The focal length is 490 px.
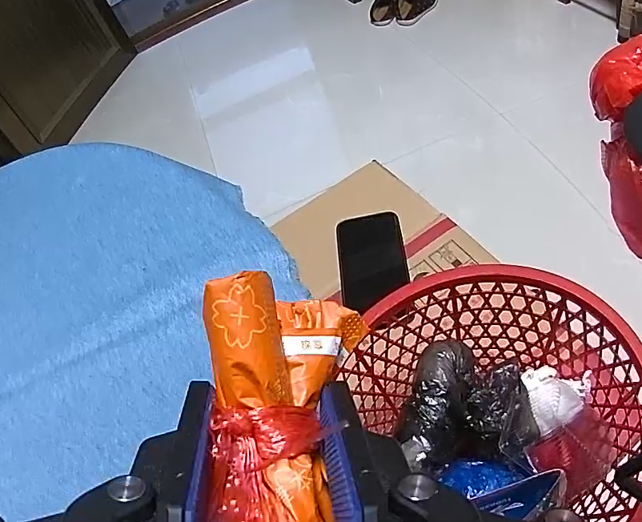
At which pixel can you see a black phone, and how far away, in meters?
(371, 258), 0.561 meters

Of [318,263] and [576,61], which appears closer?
[318,263]

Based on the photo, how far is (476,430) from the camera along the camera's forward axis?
0.343 metres

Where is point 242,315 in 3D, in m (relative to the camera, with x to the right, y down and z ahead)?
(-0.019, 0.013, 0.116)

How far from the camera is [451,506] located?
0.075 m

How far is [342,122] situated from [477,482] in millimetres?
1298

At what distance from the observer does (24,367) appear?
0.373 meters

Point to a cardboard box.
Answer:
(363, 192)

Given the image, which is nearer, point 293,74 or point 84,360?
point 84,360

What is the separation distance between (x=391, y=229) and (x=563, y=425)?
1.022ft

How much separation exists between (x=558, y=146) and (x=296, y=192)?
2.398ft

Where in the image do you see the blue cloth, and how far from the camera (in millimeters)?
(22, 346), 390 millimeters

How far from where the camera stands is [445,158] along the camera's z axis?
1.269 metres

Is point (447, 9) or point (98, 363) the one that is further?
point (447, 9)

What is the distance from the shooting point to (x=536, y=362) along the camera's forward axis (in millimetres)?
406

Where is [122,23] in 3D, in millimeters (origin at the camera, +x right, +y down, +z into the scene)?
(-1078, -1352, 2381)

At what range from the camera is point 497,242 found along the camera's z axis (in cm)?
106.4

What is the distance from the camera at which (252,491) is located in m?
0.103

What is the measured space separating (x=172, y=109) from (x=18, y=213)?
4.678 ft

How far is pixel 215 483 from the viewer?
103 millimetres

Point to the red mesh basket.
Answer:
(567, 330)
